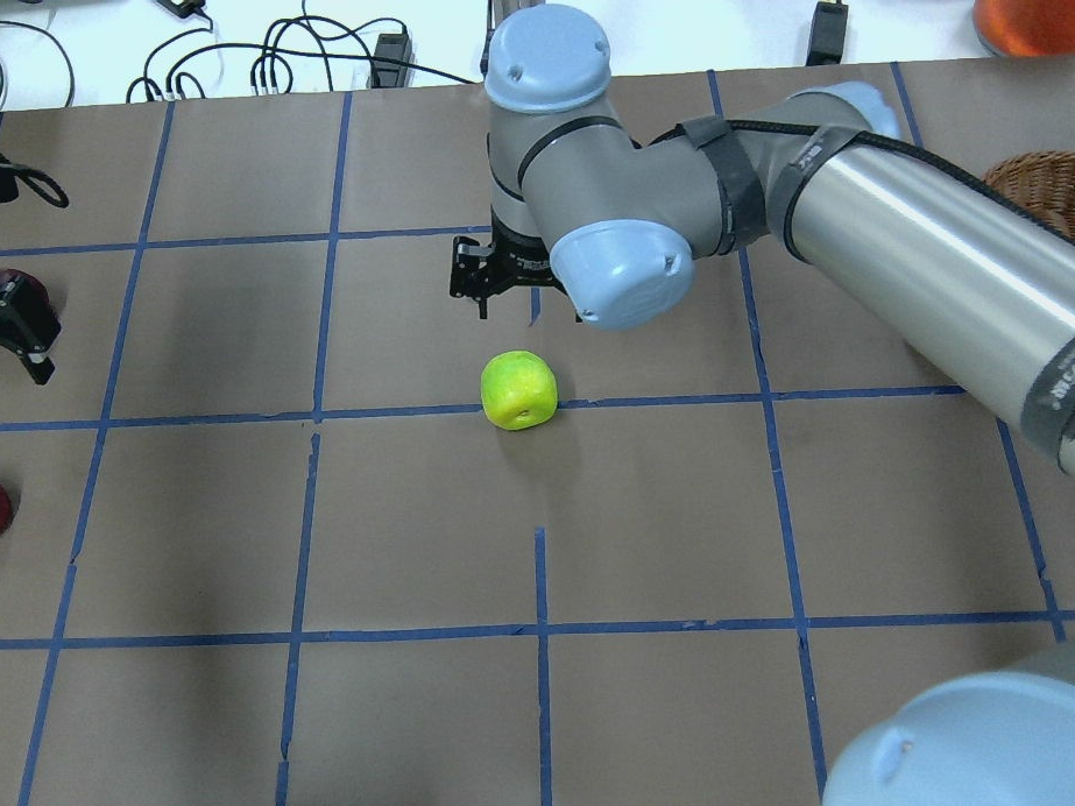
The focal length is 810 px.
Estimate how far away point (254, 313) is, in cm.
95.2
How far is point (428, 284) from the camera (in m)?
0.953
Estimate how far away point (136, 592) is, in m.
0.826
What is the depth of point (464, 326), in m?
0.932
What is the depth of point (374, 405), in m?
0.898
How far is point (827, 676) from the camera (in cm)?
75.3
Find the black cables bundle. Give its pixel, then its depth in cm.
(269, 58), 118.9 cm
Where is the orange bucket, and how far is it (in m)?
(1034, 28), 1.088 m
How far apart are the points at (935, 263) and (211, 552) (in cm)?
71.6
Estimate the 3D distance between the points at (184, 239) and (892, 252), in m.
0.859
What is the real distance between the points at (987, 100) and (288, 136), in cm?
89.2
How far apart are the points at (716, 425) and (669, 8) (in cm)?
72.7
